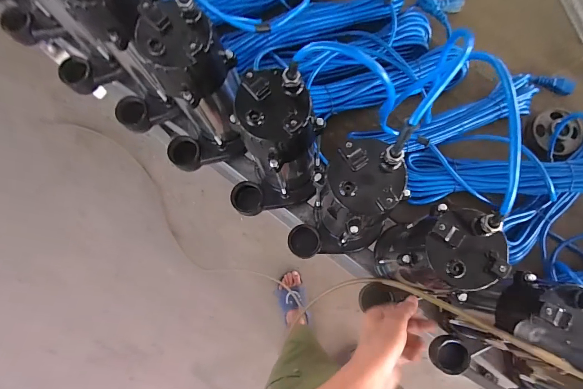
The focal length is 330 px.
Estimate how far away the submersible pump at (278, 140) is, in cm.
44.9
